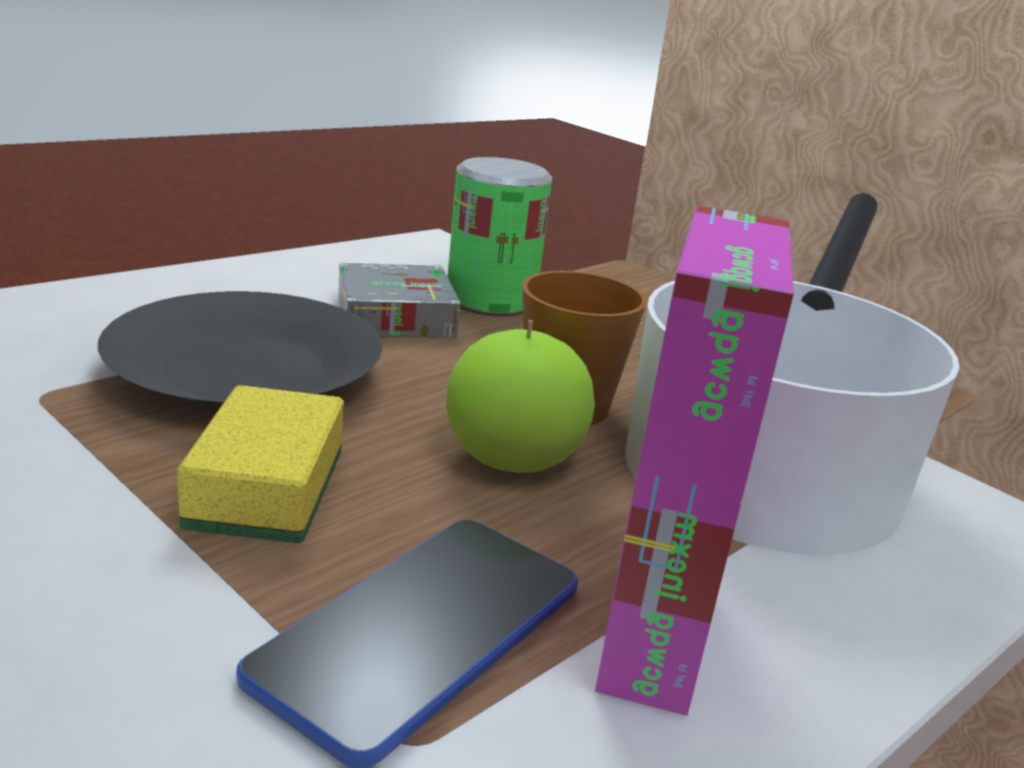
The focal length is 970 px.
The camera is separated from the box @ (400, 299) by 69.8cm.
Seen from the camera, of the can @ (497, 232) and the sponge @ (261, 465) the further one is the can.
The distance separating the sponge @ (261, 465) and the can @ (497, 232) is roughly 32.8cm.
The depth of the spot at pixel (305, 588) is 43.8cm.
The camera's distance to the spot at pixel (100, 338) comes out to 59.5cm.
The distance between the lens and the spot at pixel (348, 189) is 445.9cm.
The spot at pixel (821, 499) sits 49.5cm from the camera.
